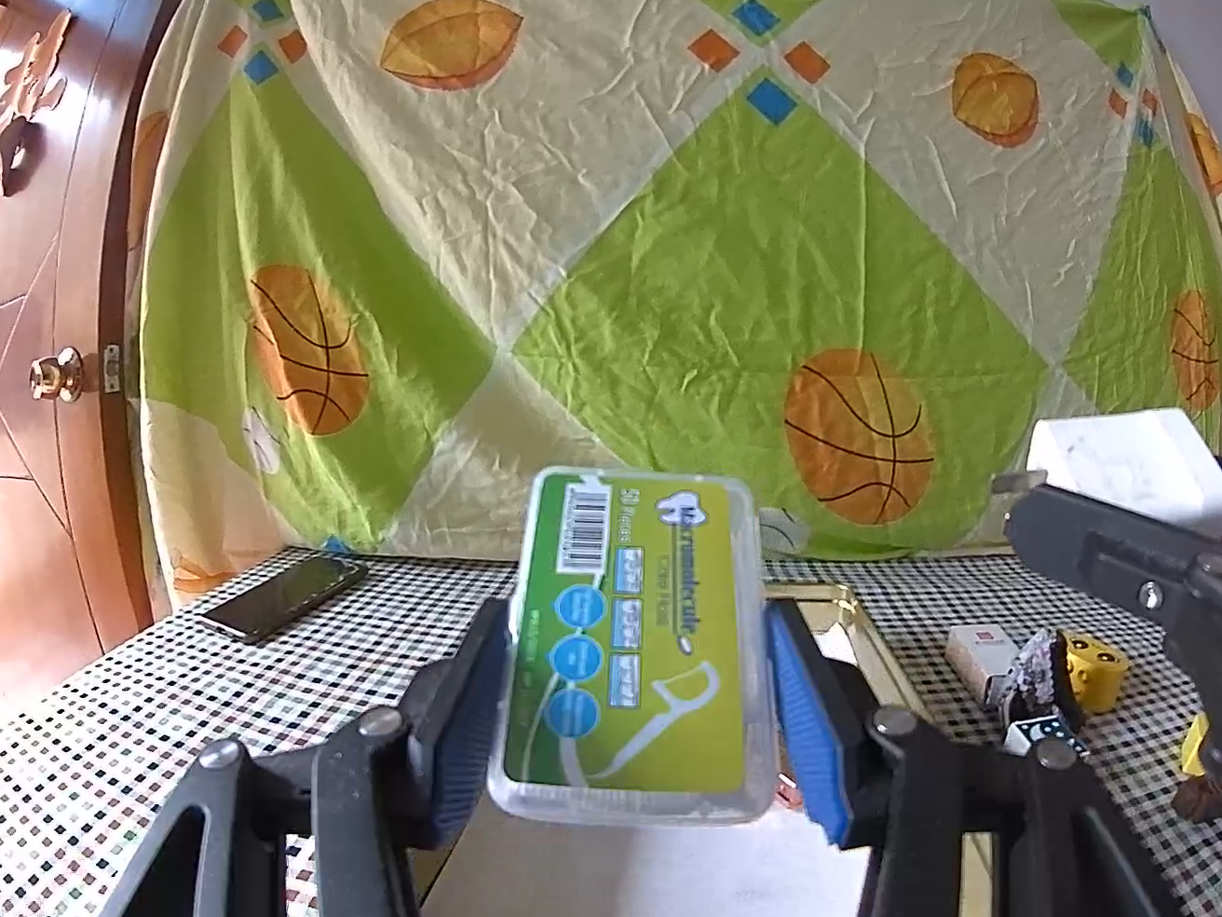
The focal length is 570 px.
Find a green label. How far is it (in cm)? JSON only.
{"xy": [625, 693], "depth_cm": 9.7}
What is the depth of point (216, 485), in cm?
49.3
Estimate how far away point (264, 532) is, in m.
0.51
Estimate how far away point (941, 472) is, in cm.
48.7
